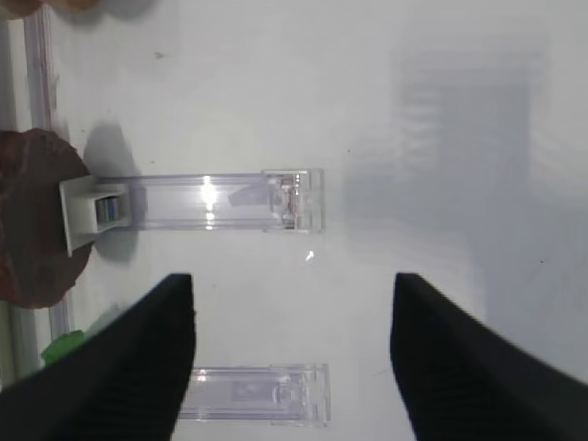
Comparing pixel (312, 169) and pixel (424, 311), the smaller distance from the camera belongs to pixel (424, 311).
The actual distance between pixel (548, 302) and pixel (215, 137) is close to 22.4 cm.
Looking through the camera, pixel (380, 54) is about 27.7 cm away.
Pixel (215, 137) is at a depth of 29.2 cm.
Pixel (424, 311) lies at a distance from pixel (380, 54) of about 21.4 cm.
Going straight from pixel (47, 95) to pixel (254, 250) covers 15.7 cm.
